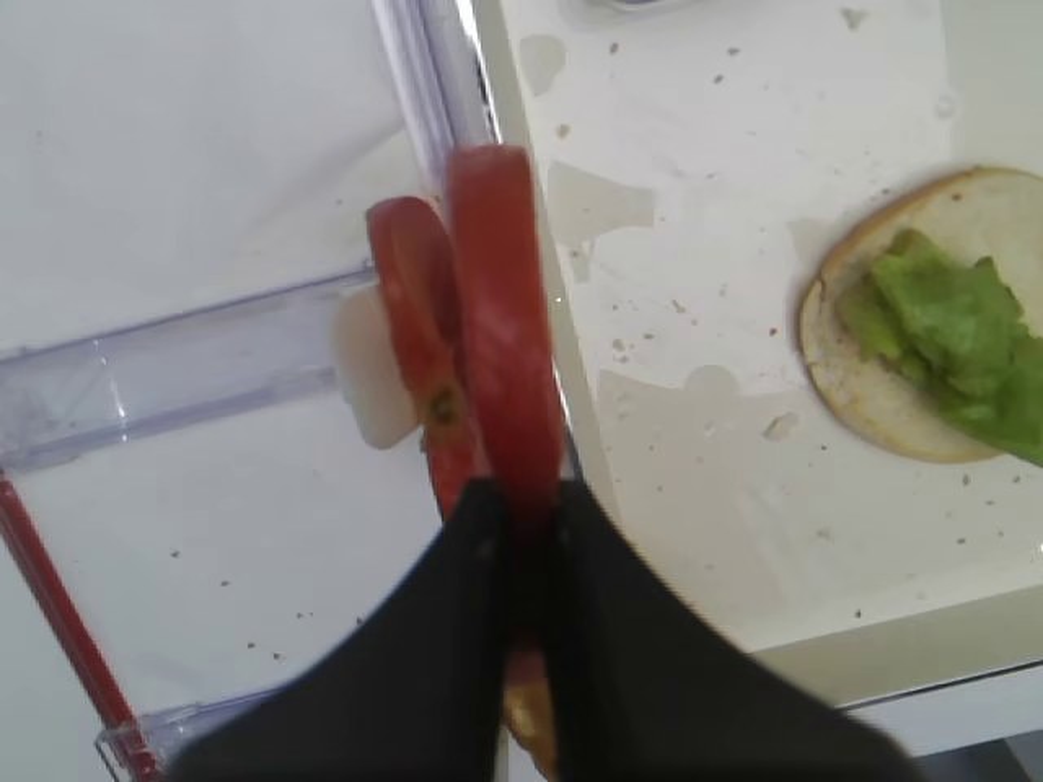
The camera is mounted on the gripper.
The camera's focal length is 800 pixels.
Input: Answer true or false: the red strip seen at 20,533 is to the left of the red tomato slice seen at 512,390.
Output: true
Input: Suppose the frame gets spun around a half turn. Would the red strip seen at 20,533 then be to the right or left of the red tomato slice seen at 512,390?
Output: right
